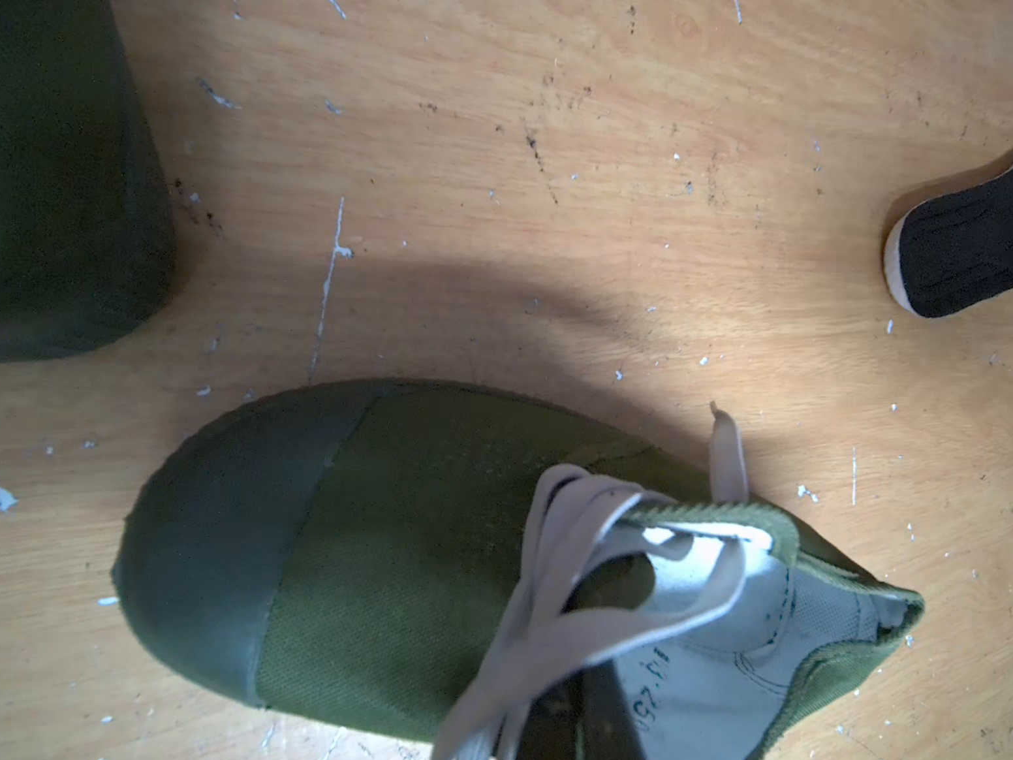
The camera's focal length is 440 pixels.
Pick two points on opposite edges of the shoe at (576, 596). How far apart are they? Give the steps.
True span: about 25.9 cm
Edge pixels: (120, 549), (909, 631)
Span in pixels = sqrt((909 - 120)^2 + (631 - 549)^2) = 793 px
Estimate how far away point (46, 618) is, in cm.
12.7
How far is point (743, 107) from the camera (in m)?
0.22
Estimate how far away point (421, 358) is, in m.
0.16
